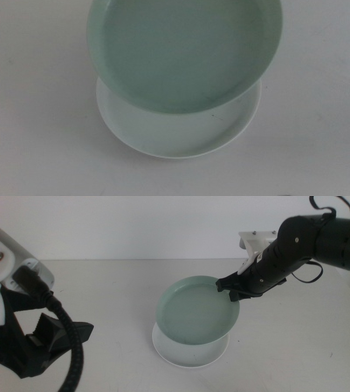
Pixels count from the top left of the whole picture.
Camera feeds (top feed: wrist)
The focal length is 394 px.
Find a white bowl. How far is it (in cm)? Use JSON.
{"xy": [176, 135], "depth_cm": 44.6}
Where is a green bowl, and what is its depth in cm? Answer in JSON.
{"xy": [184, 38], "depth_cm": 40.8}
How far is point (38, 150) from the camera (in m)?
0.46
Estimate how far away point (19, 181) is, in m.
0.45
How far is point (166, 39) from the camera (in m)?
0.41
